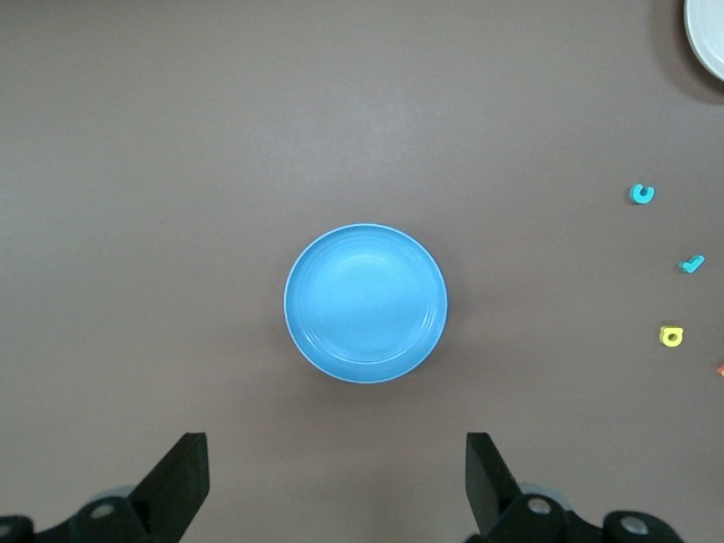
Input: What's nearer the camera in this picture, point (379, 189) or point (500, 520)? Answer in a sentence.
Output: The closer one is point (500, 520).
Input: Compute the depth of point (181, 422) in camera coordinates. Tell me briefly.
Output: Roughly 582 mm from the viewpoint.
Input: Distance of point (82, 22) from the lens? Tell me briefly.
Output: About 510 mm from the camera.
Input: How far does point (697, 213) lie from the point of view of this shot? Tell me briefly.
Output: About 532 mm from the camera.
